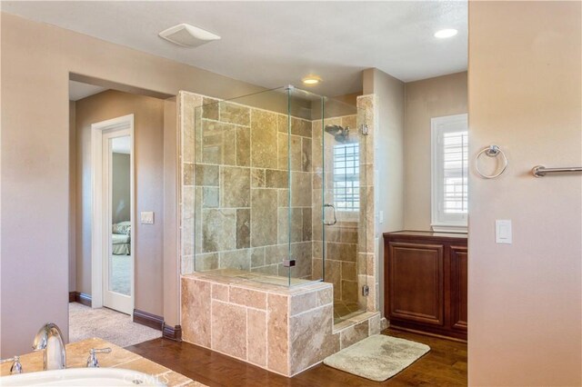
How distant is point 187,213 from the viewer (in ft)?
12.2

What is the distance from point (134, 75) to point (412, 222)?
3107 millimetres

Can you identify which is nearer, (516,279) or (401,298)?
(516,279)

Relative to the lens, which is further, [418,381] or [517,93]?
[418,381]

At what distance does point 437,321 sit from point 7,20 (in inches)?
163

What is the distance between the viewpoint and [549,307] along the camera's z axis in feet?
6.12

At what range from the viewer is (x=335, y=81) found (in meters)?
4.42

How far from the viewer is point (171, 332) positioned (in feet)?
12.2

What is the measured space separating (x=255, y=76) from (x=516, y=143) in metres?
2.88

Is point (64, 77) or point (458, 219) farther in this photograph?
point (458, 219)

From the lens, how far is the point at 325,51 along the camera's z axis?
348cm

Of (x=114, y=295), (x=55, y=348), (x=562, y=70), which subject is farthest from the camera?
(x=114, y=295)

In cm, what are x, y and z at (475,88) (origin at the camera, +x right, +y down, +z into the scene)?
(93, -53, 203)

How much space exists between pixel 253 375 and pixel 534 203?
218 cm

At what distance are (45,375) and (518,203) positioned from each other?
2.12 m

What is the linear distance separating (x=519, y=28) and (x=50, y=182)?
306 centimetres

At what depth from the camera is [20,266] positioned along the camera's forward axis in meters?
2.72

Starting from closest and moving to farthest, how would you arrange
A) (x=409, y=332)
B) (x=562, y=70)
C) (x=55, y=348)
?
(x=55, y=348) < (x=562, y=70) < (x=409, y=332)

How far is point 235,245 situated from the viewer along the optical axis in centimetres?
404

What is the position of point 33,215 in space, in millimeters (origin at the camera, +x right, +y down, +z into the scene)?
(-1786, 154, 2785)

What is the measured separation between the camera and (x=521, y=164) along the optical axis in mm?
1938

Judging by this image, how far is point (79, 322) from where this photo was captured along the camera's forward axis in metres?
4.23

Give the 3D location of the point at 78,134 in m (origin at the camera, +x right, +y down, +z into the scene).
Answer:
(-2.71, -0.75, 5.13)
